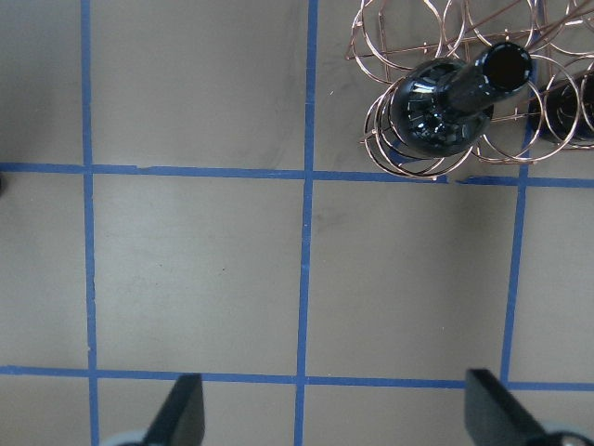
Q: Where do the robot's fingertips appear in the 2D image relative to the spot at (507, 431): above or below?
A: above
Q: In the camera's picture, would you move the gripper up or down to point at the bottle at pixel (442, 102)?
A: up
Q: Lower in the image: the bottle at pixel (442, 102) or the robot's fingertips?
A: the robot's fingertips
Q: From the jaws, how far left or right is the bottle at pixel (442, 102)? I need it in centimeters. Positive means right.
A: +8
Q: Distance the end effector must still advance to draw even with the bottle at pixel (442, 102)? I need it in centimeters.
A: 14
